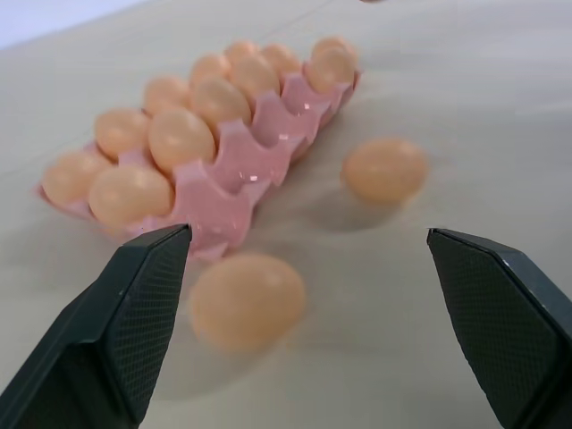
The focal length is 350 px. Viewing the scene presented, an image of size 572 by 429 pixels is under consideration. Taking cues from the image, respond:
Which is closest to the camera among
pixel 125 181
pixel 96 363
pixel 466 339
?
pixel 96 363

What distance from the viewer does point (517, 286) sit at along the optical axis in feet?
0.216

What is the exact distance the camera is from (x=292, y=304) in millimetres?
140

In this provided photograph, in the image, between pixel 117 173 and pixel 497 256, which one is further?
pixel 117 173

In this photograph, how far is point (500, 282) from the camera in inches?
2.75

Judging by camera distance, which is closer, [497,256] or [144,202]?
[497,256]

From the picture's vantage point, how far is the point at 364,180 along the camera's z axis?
0.197 m

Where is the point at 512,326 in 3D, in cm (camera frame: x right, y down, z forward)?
(4.3, 2.1, 6.6)

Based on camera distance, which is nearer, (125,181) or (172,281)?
(172,281)

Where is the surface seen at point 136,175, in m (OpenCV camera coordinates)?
(-0.071, -0.019, 0.168)

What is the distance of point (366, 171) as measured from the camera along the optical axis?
195 millimetres

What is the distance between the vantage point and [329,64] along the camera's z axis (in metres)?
0.259

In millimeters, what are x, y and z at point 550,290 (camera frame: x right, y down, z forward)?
(49, 14, 64)

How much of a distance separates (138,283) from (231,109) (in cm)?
15.9

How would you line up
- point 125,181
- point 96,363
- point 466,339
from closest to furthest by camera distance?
point 96,363 < point 466,339 < point 125,181

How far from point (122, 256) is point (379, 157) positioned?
0.153 meters

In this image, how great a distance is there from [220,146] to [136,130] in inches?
1.94

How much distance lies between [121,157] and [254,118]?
0.083 m

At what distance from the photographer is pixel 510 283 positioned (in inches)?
2.63

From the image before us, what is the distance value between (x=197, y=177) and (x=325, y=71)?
0.141 meters

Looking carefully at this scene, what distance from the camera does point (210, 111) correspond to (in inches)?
8.03

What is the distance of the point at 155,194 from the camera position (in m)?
0.171

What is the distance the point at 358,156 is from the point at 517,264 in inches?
5.42
